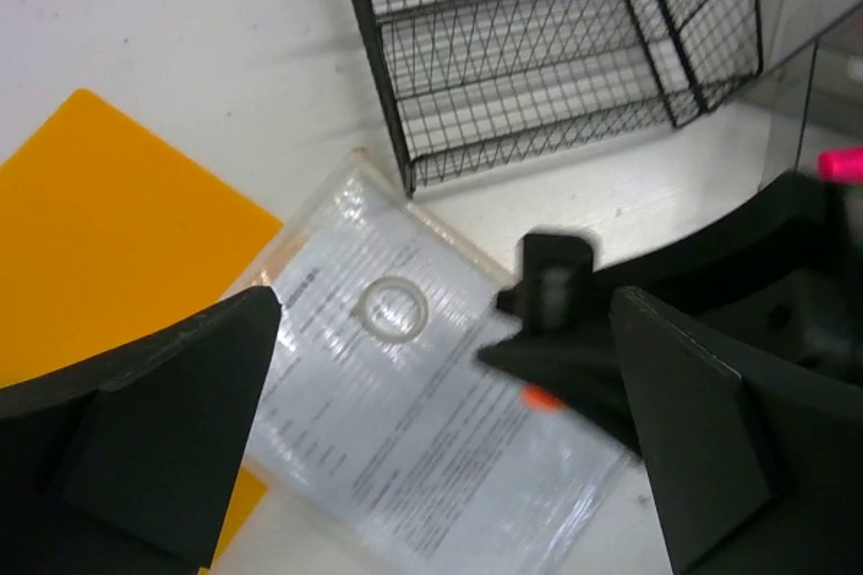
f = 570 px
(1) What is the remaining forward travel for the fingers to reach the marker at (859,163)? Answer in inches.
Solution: Roughly 9 in ahead of the tips.
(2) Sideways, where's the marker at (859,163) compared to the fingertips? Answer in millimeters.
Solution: Should be 303 mm right.
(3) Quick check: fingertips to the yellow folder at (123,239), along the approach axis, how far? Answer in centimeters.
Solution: It's 19 cm.
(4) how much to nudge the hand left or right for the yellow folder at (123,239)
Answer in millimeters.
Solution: 260 mm left, more or less.
